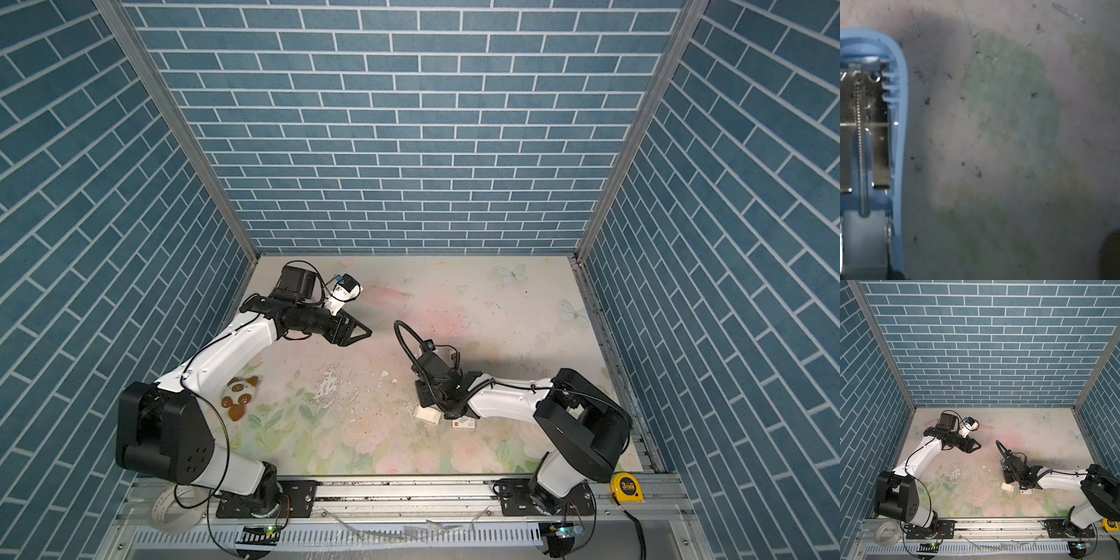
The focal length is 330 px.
### Could you estimate how far the point at 925,138 is from the camera?
1: 235mm
2: 122mm
2

### Give me the range from the camera to the point at 1100,173.
1: 135mm
2: 237mm
1

### If I drew a straight line from the point at 1100,173 to the point at 932,114, how long would it be?
1: 58mm
2: 40mm
1

